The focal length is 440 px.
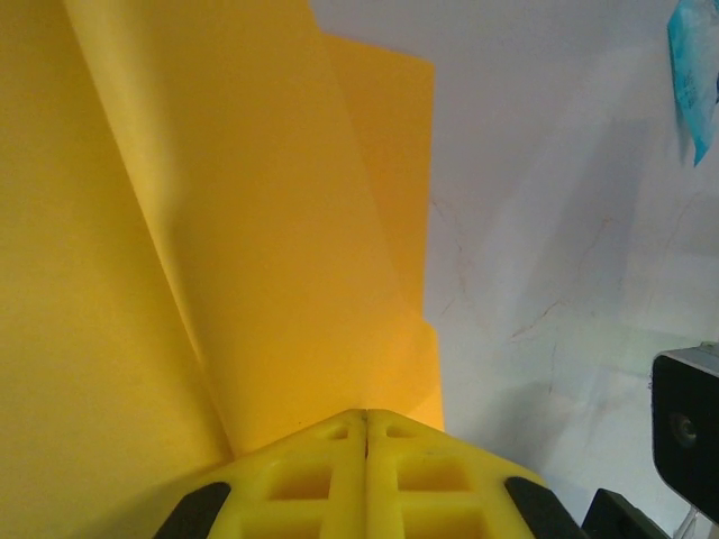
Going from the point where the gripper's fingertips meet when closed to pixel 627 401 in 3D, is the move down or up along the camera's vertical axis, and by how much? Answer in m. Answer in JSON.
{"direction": "down", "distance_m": 0.042}

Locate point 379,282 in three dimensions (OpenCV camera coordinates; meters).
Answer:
(0.004, 0.003, 0.094)

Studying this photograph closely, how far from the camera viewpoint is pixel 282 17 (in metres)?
0.072

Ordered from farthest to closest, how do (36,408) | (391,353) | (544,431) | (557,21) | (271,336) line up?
(544,431)
(557,21)
(391,353)
(271,336)
(36,408)

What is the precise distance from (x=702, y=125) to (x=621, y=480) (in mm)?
220

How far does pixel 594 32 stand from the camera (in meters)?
0.160

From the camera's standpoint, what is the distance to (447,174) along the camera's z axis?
0.360ft

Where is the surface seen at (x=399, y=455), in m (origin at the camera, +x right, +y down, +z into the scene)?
(0.006, 0.030, 0.071)

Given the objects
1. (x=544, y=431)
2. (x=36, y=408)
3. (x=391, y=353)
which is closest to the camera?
(x=36, y=408)

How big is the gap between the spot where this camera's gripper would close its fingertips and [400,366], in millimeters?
17

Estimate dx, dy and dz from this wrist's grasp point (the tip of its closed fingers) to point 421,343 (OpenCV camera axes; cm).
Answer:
(1.4, -1.7, 1.5)

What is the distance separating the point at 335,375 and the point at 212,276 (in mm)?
34

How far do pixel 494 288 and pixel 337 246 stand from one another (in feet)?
0.216

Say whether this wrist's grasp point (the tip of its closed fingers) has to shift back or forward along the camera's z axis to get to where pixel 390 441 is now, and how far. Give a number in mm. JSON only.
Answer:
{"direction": "back", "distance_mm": 18}

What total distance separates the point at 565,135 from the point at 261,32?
12.2 cm

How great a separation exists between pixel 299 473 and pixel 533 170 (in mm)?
114

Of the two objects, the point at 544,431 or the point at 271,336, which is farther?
the point at 544,431

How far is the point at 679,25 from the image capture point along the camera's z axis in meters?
0.226

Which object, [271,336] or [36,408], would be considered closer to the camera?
[36,408]

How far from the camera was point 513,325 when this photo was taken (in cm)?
14.4

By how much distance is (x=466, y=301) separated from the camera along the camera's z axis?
123 millimetres

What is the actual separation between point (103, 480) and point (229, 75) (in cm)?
6.2

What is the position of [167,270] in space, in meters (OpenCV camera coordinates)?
(-0.028, 0.000, 0.064)

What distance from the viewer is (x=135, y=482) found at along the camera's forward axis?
6.6 centimetres

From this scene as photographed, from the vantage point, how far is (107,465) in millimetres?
63

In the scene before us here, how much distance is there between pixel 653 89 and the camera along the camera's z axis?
0.216m

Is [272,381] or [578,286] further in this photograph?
[578,286]
